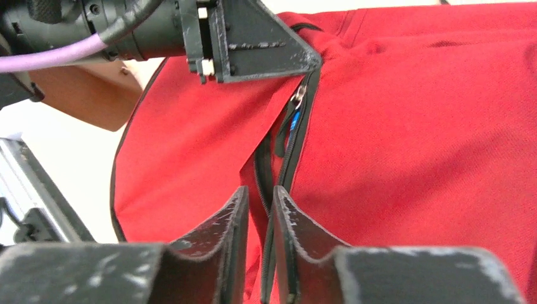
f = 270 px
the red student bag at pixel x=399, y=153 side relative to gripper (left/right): Right.
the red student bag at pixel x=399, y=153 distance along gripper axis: 26 millimeters.
